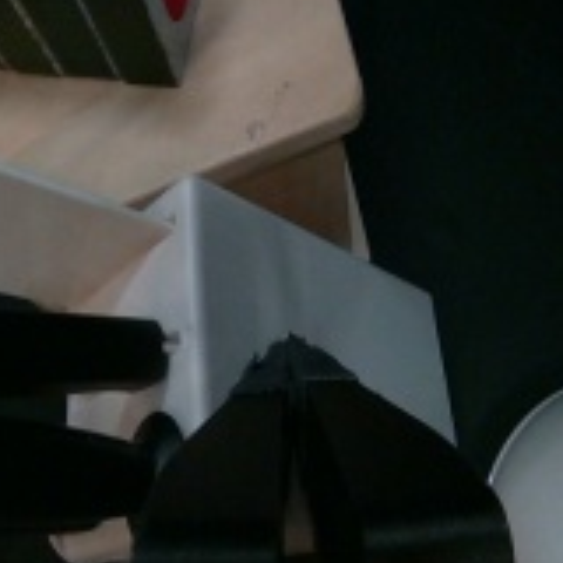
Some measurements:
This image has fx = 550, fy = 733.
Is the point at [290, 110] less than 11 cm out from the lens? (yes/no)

no

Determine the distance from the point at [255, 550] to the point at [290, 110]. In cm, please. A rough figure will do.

12

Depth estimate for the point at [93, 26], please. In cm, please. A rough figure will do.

16

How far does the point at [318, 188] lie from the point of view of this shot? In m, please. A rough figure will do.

0.20

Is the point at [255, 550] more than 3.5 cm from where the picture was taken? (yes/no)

yes

